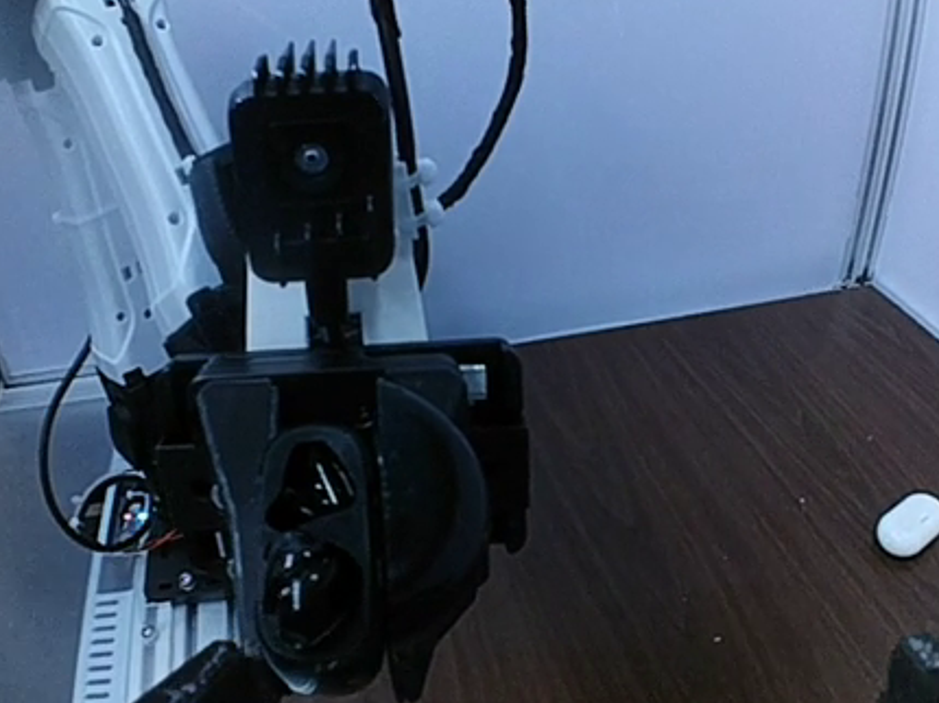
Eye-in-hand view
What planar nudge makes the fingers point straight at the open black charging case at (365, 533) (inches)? left 1.3; up 0.4
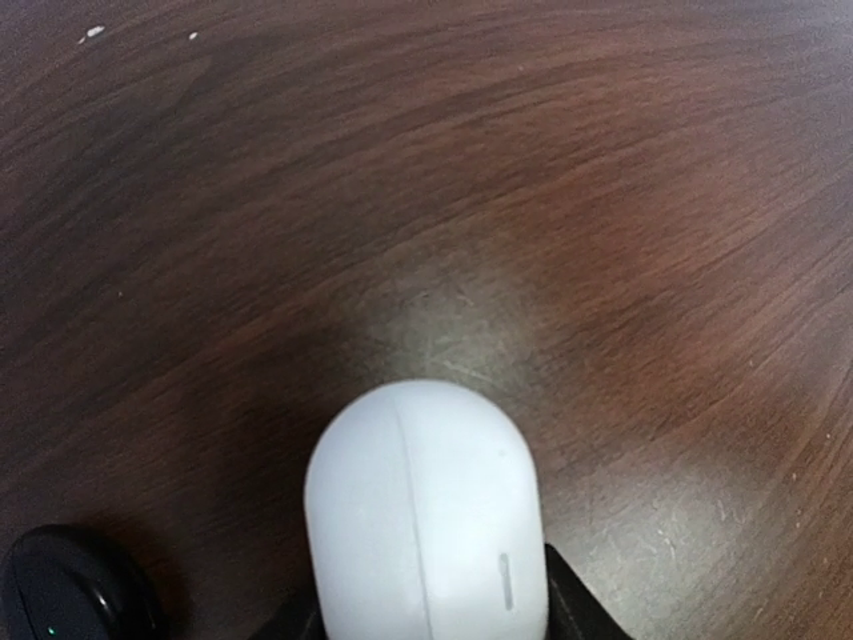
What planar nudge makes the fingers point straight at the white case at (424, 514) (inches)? left 0.1; up 1.3
